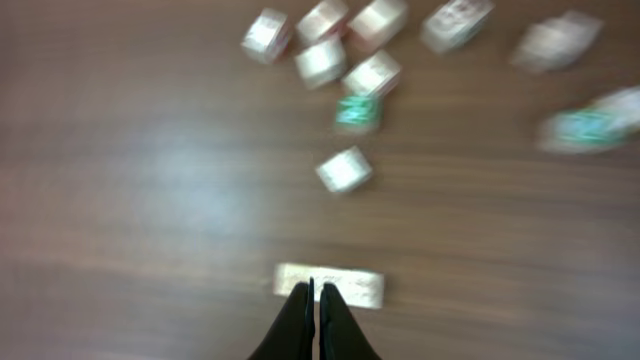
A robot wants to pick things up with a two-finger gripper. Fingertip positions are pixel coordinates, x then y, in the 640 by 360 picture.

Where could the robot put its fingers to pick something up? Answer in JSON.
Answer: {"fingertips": [[325, 187], [369, 160]]}

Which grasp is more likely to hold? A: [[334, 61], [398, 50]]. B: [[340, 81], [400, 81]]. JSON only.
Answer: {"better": "B", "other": "misses"}

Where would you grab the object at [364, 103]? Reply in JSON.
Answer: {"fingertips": [[363, 59], [364, 138]]}

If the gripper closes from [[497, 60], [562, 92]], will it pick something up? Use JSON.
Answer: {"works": false, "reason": "misses"}

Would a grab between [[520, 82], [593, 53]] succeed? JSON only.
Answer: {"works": false, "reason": "slips"}

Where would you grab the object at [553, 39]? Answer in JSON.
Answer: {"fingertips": [[533, 22], [554, 79]]}

